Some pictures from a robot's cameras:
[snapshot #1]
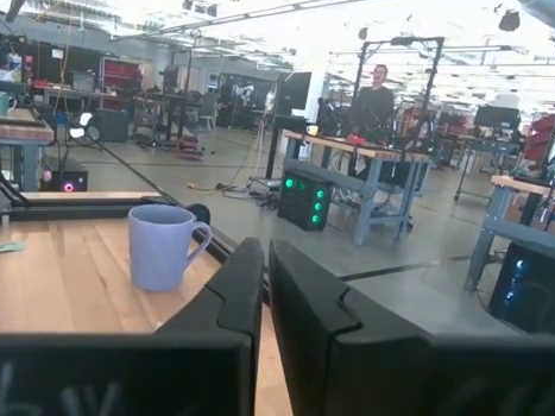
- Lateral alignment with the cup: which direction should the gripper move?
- left
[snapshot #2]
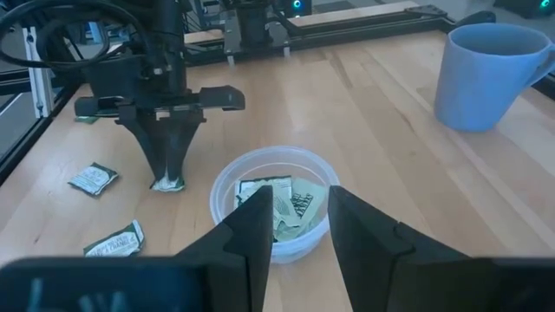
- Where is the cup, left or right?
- right
